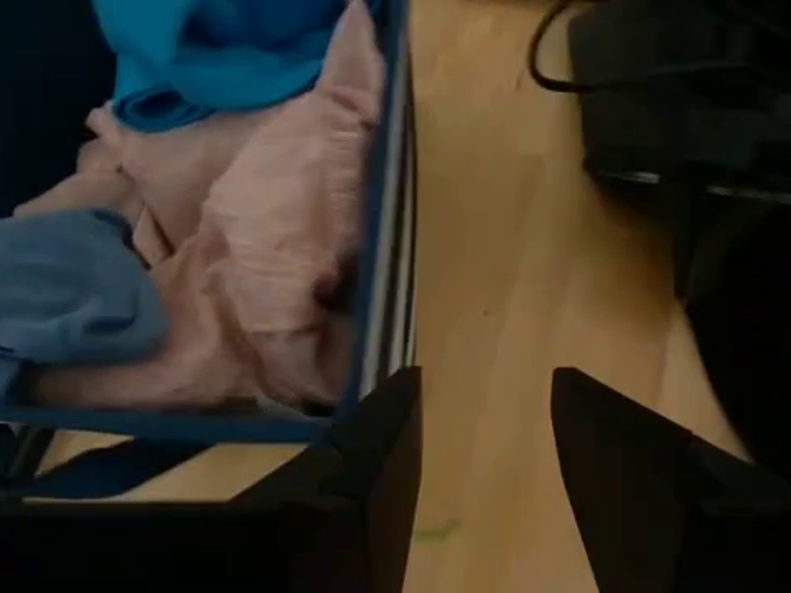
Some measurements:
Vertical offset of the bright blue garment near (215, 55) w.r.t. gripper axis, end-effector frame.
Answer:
Up: 8.3 cm
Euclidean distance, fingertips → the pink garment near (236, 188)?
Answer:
18.3 cm
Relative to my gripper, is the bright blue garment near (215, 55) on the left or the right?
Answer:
Left
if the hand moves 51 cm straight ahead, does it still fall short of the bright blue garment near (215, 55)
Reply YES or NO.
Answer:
NO
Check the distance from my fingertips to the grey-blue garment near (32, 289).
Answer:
23.4 cm
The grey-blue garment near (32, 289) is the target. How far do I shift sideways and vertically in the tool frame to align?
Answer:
Left: 19.5 cm, down: 2.0 cm
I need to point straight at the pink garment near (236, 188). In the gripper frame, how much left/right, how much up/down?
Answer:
Left: 10.4 cm, up: 2.1 cm
